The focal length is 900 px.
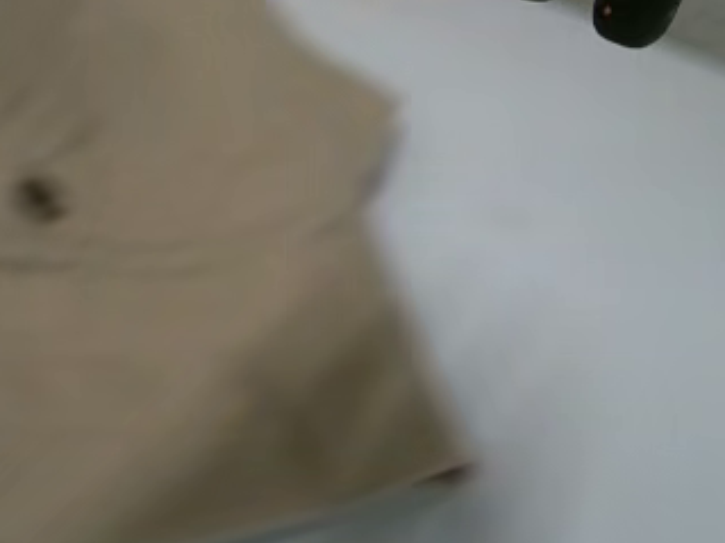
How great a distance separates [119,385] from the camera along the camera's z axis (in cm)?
27.4

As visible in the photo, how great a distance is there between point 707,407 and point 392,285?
0.396 ft

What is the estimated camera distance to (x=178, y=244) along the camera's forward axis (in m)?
0.333

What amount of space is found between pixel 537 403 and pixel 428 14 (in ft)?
1.185

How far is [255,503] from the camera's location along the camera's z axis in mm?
254

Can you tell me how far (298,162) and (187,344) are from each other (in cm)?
12.2

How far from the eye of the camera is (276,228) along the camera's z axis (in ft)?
1.168

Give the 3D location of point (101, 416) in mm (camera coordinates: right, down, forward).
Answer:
(-78, 44, 262)

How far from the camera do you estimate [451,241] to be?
386 millimetres

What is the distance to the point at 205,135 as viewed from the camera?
1.266 ft

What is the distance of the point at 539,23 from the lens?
25.53 inches

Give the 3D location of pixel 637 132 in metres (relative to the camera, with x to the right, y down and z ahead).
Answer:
(0.155, -0.080, 0.530)

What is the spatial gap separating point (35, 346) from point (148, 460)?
5.6 cm

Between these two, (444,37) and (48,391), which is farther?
(444,37)

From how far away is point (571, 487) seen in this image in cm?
29.0

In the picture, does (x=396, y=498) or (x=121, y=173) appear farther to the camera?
(x=121, y=173)

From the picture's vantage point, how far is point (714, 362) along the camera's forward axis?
362mm

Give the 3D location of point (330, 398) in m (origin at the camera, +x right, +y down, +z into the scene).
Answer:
(-0.011, 0.041, 0.293)

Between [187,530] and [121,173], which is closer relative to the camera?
[187,530]

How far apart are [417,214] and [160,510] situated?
0.194m

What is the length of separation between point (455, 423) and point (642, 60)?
1.393ft

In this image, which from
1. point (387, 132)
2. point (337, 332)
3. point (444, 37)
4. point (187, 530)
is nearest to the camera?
point (187, 530)

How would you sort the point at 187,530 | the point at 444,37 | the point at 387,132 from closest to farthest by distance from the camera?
the point at 187,530, the point at 387,132, the point at 444,37
